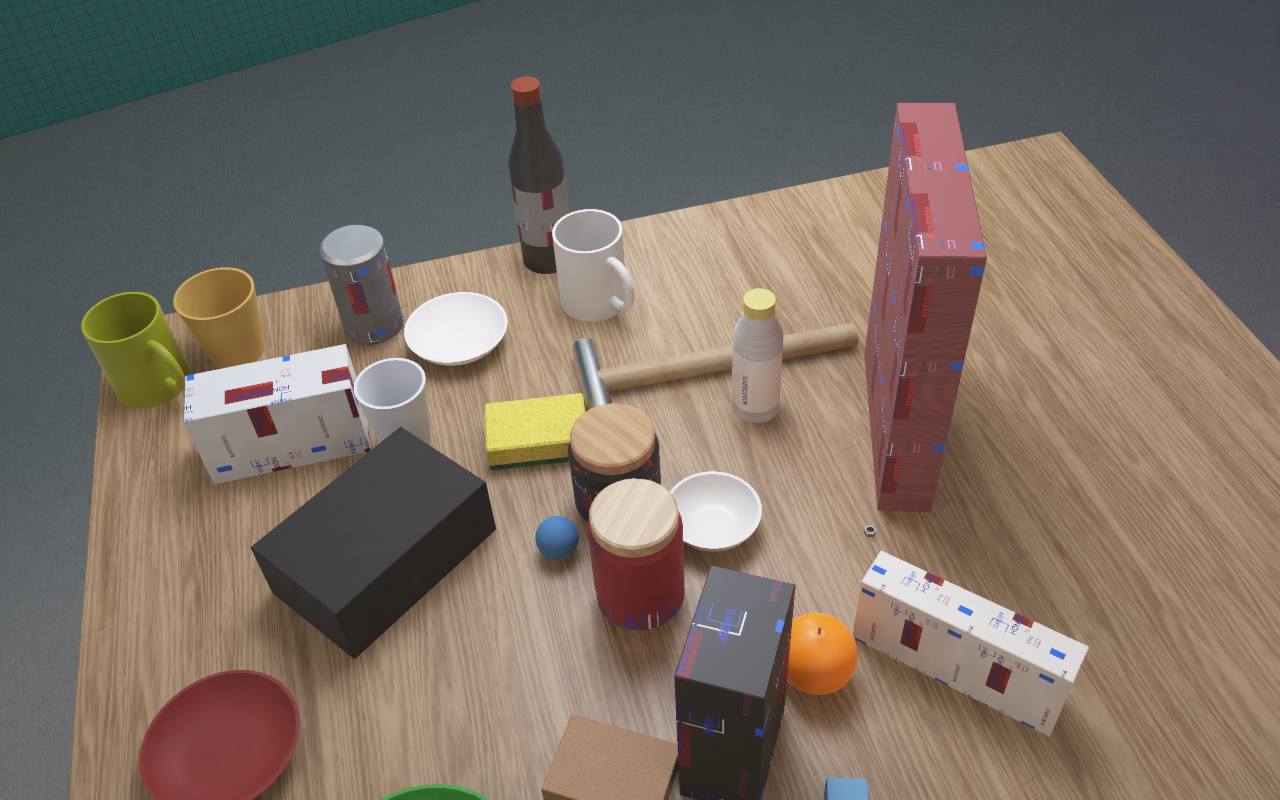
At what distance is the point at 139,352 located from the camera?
1.174m

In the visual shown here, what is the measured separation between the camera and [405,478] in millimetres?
1047

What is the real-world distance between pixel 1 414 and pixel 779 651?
2106mm

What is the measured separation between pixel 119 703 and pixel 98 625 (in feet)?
0.295

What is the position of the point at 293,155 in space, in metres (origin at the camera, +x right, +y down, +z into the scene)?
(-0.886, -0.625, 2.960)

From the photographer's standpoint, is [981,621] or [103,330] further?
[103,330]

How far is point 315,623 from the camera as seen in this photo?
1014 millimetres

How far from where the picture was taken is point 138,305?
1219 mm

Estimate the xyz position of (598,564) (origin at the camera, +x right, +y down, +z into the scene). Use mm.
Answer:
(-34, 136, 957)

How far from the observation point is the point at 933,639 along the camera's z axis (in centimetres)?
92.7

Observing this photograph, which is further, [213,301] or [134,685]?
[213,301]

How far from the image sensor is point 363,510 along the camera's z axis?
1.023 metres

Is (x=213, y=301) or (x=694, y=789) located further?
(x=213, y=301)

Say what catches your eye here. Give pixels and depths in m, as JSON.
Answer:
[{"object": "hammer", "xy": [689, 363], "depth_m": 1.201}, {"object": "ball", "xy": [557, 537], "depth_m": 1.037}]

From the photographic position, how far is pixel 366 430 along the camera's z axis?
3.826ft

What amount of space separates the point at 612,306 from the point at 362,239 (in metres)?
0.277

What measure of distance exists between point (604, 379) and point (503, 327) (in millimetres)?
138

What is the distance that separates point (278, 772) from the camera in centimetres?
90.6
